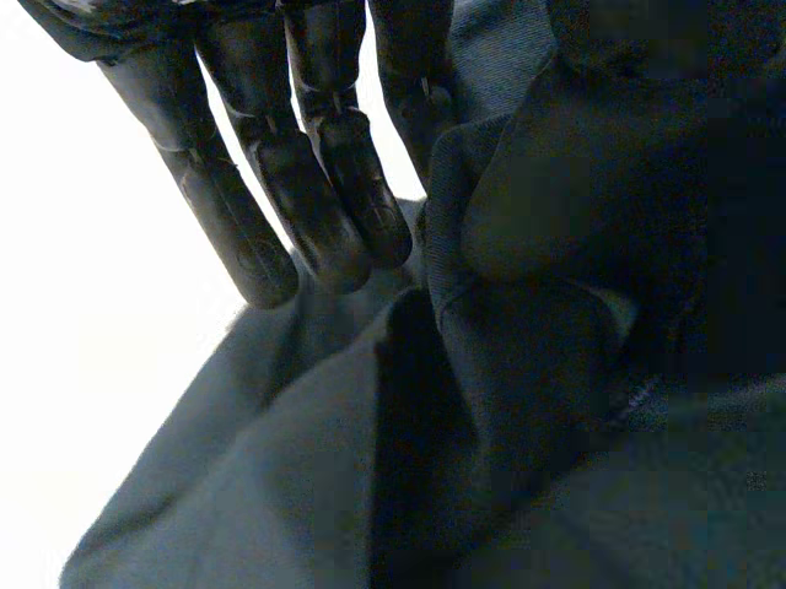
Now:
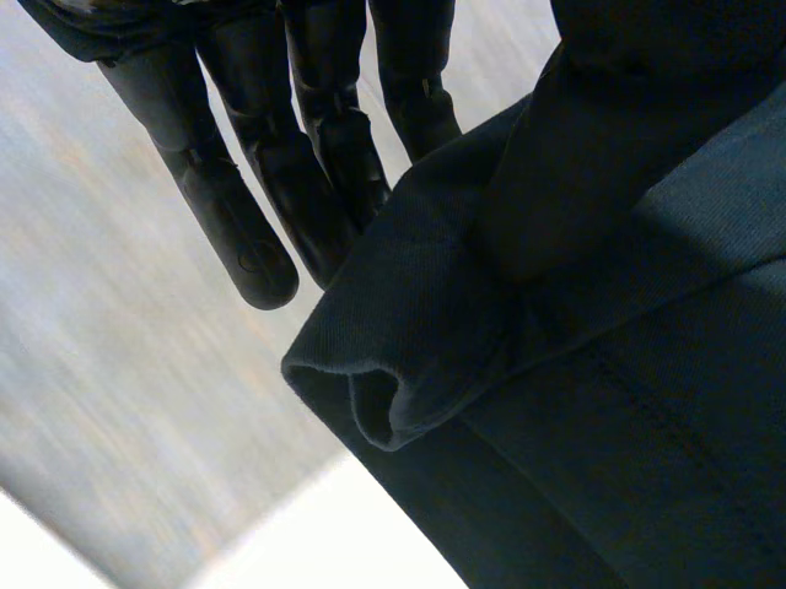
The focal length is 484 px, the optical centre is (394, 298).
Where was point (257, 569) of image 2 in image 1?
out of view
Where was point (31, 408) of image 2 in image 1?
out of view
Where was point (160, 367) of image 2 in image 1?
out of view
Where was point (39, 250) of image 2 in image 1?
out of view
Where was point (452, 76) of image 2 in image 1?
hidden
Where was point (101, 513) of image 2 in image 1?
out of view
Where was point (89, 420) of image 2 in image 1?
out of view
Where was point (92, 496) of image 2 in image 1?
out of view
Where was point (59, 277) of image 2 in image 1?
out of view
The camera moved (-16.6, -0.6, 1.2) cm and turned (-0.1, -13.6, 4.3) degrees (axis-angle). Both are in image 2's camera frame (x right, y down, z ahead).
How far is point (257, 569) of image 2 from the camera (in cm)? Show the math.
Same point in image 1: out of view, so can't triangulate
Depth ≈ 49.3 cm
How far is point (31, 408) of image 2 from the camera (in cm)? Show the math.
Same point in image 1: out of view, so can't triangulate
Depth ≈ 48.9 cm
